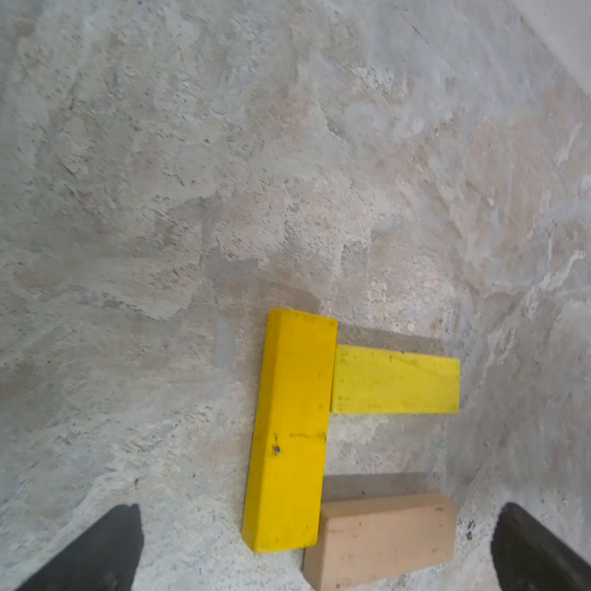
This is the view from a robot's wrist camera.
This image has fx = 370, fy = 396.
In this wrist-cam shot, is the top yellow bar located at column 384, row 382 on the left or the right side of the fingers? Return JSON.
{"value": "right"}
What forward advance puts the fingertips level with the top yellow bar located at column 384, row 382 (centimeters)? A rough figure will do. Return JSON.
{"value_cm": 8}
